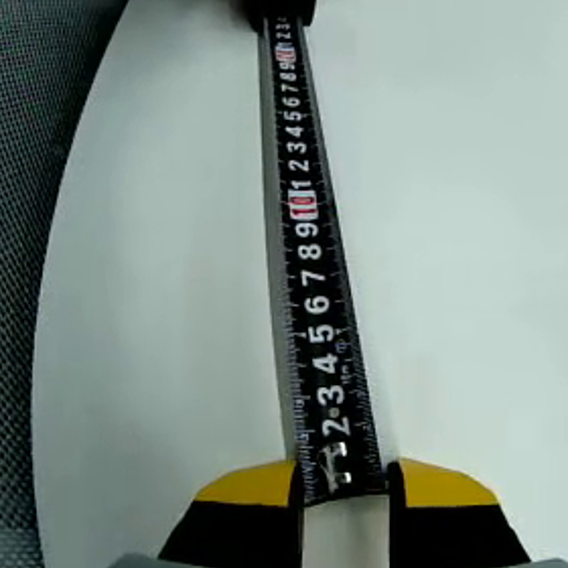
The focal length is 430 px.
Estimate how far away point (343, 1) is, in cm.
24.7
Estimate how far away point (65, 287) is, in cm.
14.9
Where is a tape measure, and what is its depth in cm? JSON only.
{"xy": [317, 341], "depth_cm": 13.6}
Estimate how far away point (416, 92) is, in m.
0.20
